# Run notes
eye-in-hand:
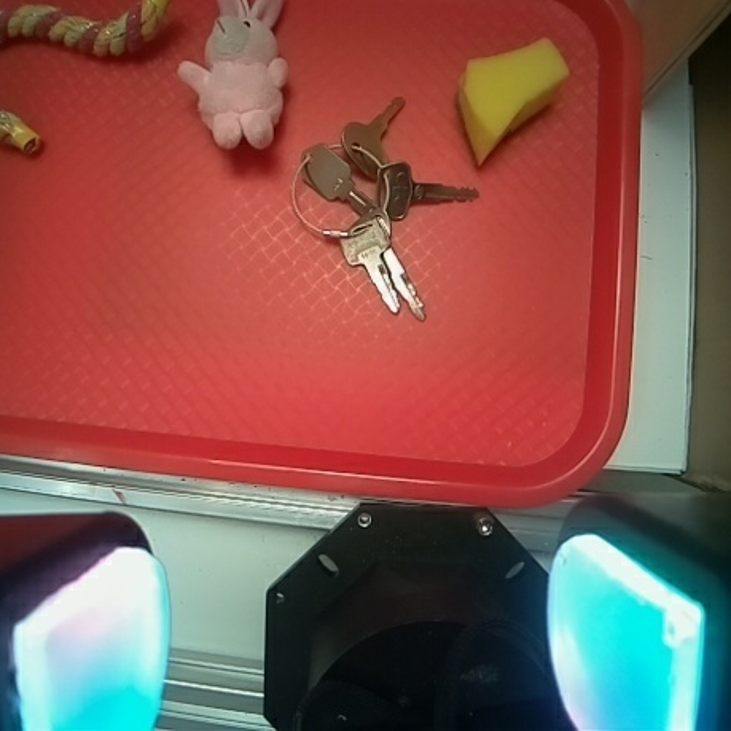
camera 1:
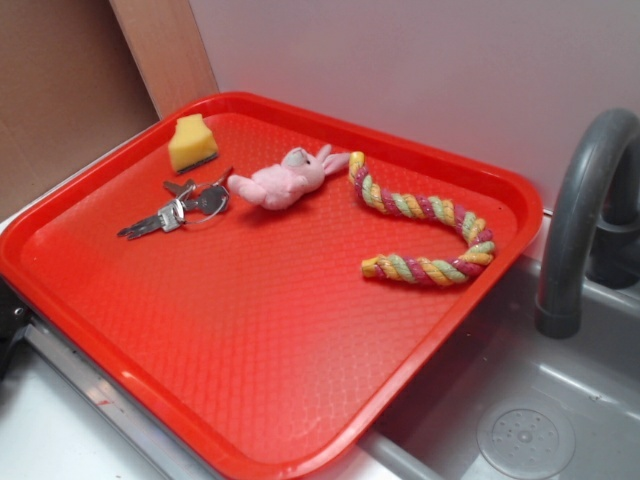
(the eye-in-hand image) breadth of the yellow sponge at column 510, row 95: 0.040 m
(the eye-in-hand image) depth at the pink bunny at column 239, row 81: 0.260 m
